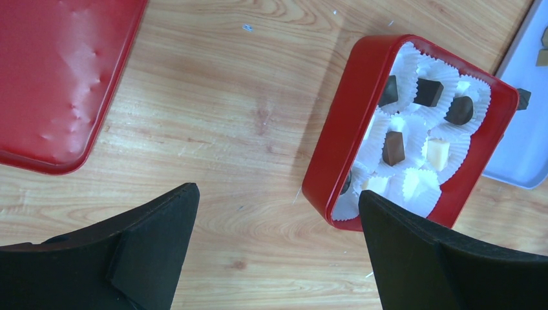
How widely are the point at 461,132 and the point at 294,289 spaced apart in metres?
0.28

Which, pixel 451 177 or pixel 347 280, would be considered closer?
pixel 451 177

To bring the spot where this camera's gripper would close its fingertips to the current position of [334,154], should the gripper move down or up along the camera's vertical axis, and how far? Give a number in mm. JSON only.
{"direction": "up", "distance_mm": 22}

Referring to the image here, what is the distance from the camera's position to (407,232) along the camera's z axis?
9.2 centimetres

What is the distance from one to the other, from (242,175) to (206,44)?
124mm

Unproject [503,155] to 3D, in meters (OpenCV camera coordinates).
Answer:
(0.333, -0.004, 0.408)

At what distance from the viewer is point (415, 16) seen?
11.01 inches

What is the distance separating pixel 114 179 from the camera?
0.781 feet

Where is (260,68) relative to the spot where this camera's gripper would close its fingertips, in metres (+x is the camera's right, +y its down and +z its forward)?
(-0.016, -0.097, 0.097)

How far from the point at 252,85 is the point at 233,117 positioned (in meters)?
0.03

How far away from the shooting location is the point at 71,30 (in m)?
0.19

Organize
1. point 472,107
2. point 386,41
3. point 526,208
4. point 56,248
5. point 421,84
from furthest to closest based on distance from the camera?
point 526,208 > point 472,107 > point 421,84 > point 386,41 > point 56,248

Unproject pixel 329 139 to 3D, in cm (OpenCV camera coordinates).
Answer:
(4.9, -1.8, 27.5)

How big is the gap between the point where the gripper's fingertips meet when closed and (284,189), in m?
0.15

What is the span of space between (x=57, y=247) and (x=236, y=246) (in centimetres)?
25.5

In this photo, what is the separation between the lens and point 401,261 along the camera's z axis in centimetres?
9.7

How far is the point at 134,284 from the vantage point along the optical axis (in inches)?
3.38

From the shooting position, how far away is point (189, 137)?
9.73 inches

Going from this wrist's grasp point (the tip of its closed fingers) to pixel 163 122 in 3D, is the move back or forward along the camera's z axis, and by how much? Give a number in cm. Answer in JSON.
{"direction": "forward", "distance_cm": 8.6}

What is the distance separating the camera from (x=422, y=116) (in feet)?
0.98

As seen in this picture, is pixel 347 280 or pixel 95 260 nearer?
pixel 95 260

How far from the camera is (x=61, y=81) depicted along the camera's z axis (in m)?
0.20

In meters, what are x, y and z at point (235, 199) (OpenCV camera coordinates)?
(-0.044, 0.043, 0.285)

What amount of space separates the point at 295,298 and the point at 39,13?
0.38 metres

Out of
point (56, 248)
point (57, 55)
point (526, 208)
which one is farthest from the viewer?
point (526, 208)

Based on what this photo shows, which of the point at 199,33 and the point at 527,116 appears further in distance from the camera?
the point at 527,116

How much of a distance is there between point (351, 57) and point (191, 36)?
14.7cm
